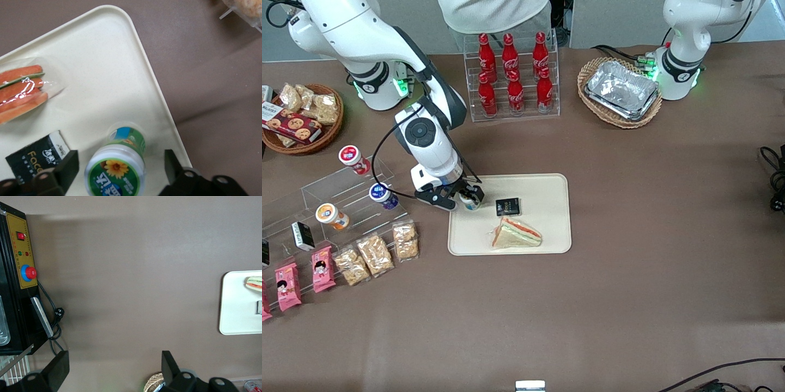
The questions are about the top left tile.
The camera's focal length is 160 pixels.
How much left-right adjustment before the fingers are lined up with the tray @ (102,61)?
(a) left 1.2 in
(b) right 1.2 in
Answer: (a) left 1.2 in
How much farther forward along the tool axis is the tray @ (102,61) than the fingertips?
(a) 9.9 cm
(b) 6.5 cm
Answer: (b) 6.5 cm
